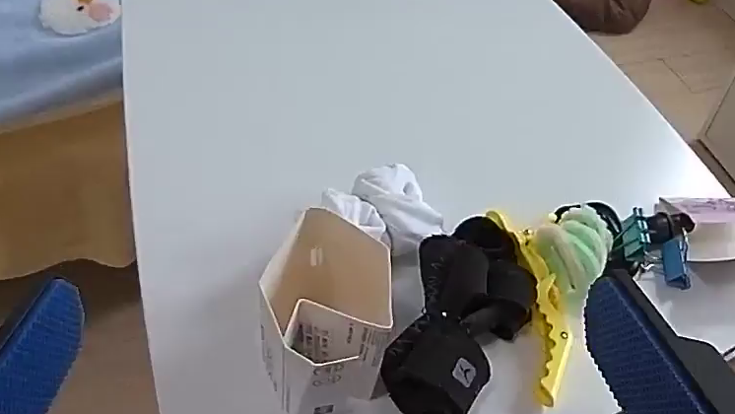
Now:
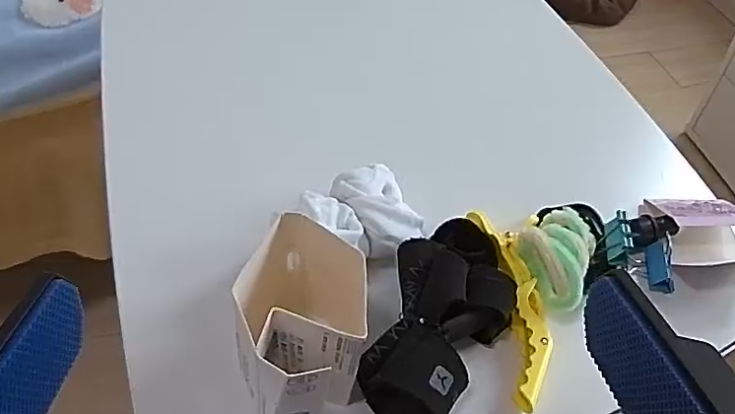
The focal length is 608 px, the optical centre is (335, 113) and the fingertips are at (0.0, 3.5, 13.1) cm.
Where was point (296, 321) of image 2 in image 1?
[322, 313]
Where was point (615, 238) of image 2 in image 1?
[632, 234]
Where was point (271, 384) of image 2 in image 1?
[296, 376]
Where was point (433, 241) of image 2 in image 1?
[453, 237]
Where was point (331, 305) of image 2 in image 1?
[355, 298]
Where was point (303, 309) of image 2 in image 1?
[329, 301]
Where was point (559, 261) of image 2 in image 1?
[577, 257]
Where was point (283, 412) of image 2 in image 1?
[307, 406]
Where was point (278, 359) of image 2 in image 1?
[304, 350]
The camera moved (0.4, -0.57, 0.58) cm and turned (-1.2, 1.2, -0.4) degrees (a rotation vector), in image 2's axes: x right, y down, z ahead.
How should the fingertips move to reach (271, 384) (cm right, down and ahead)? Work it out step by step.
Match in image 1: (296, 376)
Lens distortion: too large to triangulate
Depth by eye: about 18.7 cm
Right of the camera: about -2.1 cm
Down from the camera: about 9.0 cm
Offset = (right, down, depth) - fingertips = (-2.1, 9.0, 18.7) - (0.0, 3.5, 13.1) = (-2.1, 5.5, 5.6) cm
Would the fingertips close on that exact spot? no
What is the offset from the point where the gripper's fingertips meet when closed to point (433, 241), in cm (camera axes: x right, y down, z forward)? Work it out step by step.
Match in image 1: (453, 237)
Lens distortion: too large to triangulate
Depth by eye: about 25.4 cm
Right of the camera: about 4.2 cm
Down from the camera: about 5.5 cm
Offset = (right, down, depth) - fingertips = (4.2, 5.5, 25.4) - (0.0, 3.5, 13.1) = (4.2, 2.0, 12.3) cm
Would the fingertips close on that exact spot? no
